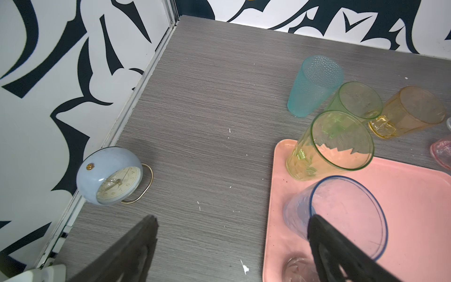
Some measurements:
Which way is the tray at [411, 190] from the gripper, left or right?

right

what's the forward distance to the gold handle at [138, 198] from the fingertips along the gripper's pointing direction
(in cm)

around 16.4 cm

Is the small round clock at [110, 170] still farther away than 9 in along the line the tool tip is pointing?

no

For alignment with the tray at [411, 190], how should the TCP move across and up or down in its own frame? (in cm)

right: 37.5 cm, then down: 15.3 cm

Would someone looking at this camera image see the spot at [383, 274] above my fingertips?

no

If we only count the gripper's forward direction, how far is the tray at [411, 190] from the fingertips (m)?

around 0.176 m

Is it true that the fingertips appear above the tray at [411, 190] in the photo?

no

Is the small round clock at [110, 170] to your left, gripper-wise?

yes

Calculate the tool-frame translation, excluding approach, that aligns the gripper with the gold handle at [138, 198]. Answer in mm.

left: 178 mm, then down: 152 mm

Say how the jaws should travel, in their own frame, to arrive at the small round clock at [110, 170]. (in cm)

left: 18.1 cm, then down: 6.4 cm, then forward: 13.2 cm

